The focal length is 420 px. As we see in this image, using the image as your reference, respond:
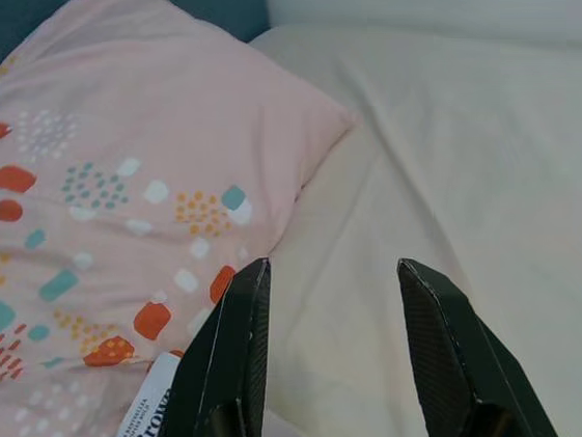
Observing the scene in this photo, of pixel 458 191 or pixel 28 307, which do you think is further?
pixel 458 191

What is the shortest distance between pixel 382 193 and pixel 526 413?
0.453 meters

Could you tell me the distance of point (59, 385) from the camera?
11.84 inches

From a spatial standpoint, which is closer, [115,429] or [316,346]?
[115,429]

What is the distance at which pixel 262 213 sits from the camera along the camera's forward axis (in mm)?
448

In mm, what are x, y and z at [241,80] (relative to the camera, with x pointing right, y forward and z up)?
(-60, 504, 166)

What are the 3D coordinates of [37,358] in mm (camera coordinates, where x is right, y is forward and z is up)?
(-182, 304, -101)

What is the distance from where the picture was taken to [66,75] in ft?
1.461

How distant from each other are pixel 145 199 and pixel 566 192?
1.500 ft

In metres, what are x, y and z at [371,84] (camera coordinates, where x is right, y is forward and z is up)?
(0.132, 0.681, 0.219)

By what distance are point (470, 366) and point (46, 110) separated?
458 mm

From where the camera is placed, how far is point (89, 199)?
1.209 ft

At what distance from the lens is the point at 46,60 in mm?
461

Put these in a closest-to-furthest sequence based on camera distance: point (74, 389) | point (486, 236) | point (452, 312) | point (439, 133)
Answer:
1. point (452, 312)
2. point (74, 389)
3. point (486, 236)
4. point (439, 133)

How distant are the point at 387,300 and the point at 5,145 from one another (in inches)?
15.08

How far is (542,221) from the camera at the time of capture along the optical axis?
44.7 centimetres

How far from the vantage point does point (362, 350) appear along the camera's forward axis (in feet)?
1.235

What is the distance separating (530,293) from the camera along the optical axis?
391mm

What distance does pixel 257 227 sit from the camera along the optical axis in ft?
1.448

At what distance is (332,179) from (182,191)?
21.0 centimetres

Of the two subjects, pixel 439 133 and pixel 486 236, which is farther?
pixel 439 133

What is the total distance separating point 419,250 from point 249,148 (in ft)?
0.703

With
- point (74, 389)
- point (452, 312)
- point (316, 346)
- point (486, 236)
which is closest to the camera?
point (452, 312)
